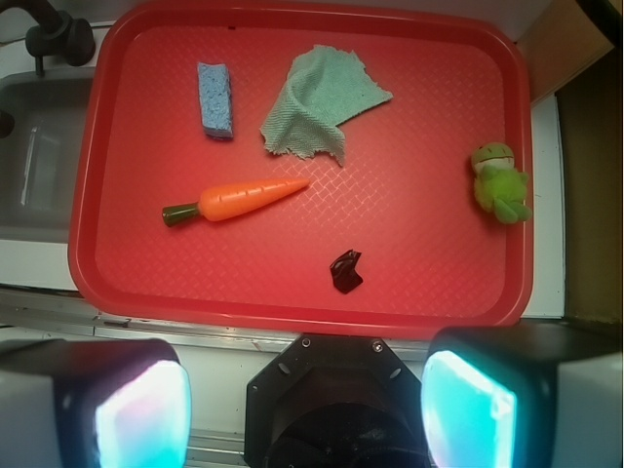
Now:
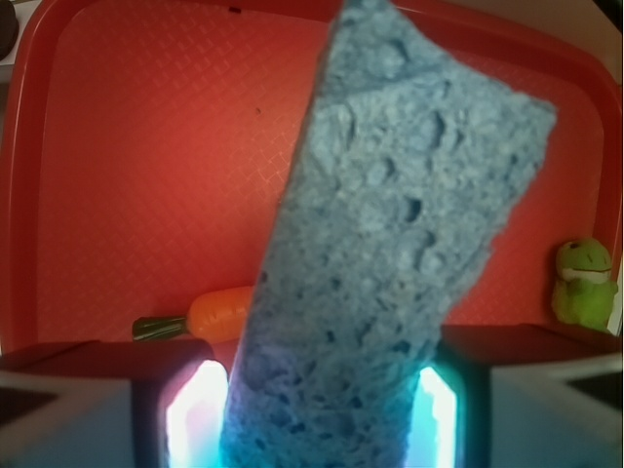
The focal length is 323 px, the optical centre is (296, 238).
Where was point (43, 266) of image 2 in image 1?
[123, 170]
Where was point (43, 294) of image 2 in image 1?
[121, 187]
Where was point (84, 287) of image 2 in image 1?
[146, 180]
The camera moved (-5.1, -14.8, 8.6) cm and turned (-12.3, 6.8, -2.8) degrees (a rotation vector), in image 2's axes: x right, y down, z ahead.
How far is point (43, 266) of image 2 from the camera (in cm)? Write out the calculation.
Same point in image 1: (123, 170)
Lens distortion: too large to triangulate
Depth by eye ≈ 16.8 cm
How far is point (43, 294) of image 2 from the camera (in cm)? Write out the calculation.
Same point in image 1: (121, 187)
Lens distortion: too large to triangulate
Depth by eye ≈ 17.0 cm
